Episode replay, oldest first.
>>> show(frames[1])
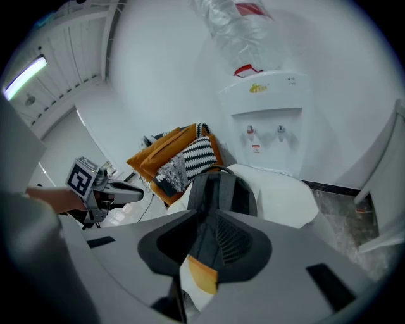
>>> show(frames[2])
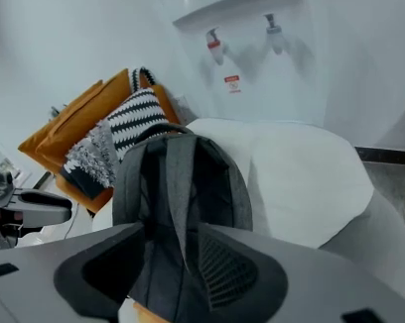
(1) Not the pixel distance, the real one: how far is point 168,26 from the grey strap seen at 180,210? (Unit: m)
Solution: 0.339 meters
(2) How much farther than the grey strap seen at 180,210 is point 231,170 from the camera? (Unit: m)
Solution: 0.046 meters
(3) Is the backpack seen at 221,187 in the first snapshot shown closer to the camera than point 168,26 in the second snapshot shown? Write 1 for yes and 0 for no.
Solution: 0
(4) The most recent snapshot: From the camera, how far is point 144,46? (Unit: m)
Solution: 0.538 meters
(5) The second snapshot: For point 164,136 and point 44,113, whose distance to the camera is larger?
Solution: Point 44,113
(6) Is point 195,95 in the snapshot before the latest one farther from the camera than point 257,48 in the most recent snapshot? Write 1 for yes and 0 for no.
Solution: 1
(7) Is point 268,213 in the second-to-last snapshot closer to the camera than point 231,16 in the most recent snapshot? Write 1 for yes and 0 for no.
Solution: 0
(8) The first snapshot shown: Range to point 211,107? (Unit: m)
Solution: 0.676 meters
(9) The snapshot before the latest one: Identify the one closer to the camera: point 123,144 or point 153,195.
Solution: Point 153,195
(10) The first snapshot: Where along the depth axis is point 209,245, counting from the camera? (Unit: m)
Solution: 0.320 meters
